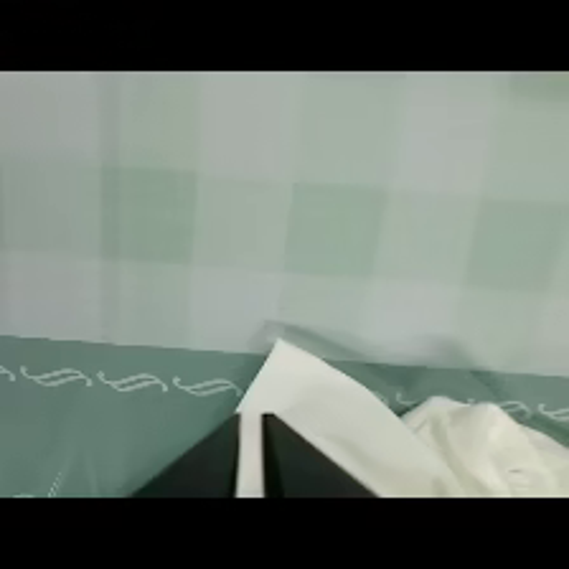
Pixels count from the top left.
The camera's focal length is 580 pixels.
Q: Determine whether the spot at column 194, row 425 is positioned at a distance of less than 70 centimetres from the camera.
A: yep
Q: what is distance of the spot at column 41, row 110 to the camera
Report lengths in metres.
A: Approximately 0.255 metres.
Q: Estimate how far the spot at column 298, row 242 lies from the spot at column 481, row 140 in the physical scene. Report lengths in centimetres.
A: They're about 9.4 centimetres apart.
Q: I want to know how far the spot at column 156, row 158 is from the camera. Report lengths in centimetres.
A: Approximately 26.5 centimetres.
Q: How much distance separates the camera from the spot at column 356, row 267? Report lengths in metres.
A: The camera is 0.287 metres from the spot at column 356, row 267.
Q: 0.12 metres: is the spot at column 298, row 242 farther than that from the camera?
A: yep
